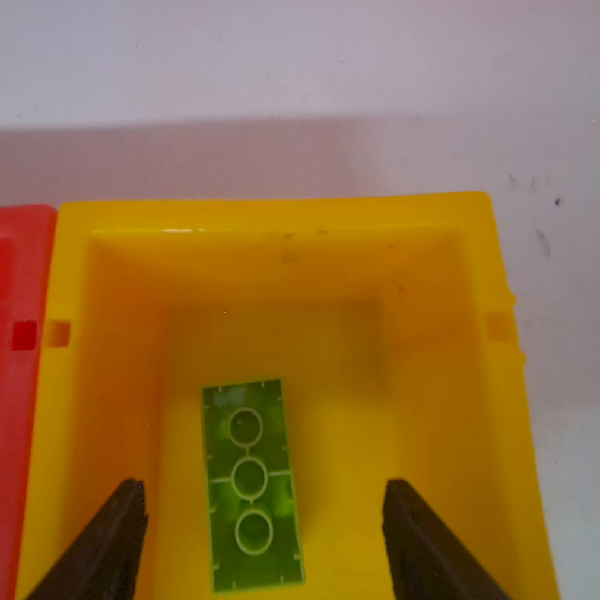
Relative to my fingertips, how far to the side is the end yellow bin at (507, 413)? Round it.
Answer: 6 cm to the right
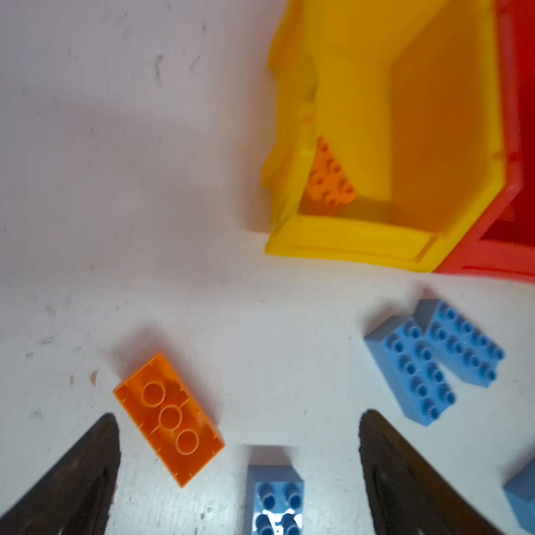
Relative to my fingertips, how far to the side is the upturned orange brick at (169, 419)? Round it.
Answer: 4 cm to the left
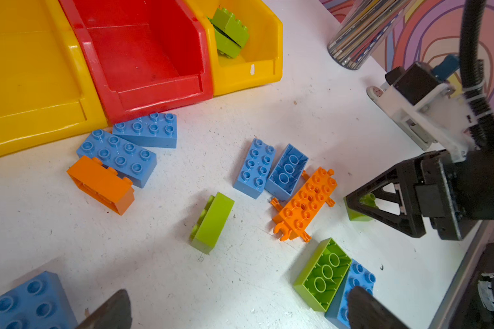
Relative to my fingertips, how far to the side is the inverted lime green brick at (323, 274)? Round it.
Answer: 9 cm to the right
